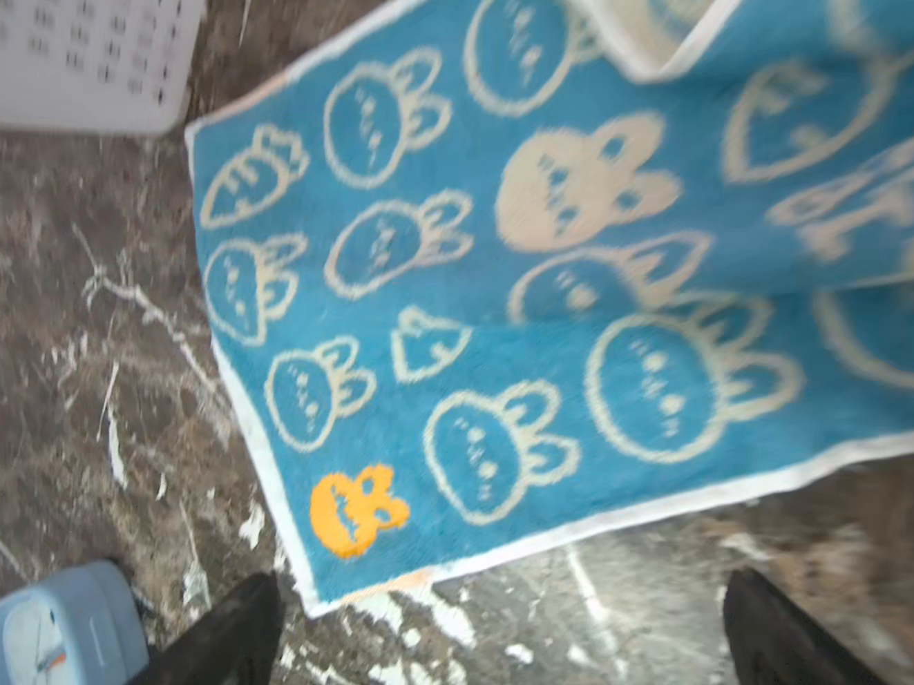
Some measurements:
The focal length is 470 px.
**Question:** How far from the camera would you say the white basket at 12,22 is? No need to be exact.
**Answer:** Approx. 18 centimetres

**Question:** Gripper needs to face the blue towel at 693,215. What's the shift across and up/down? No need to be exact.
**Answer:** 7 centimetres to the right, then 5 centimetres up

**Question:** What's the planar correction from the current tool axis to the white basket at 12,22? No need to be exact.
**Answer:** 19 centimetres to the left, then 11 centimetres up

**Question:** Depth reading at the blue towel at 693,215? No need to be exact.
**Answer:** Approx. 16 centimetres

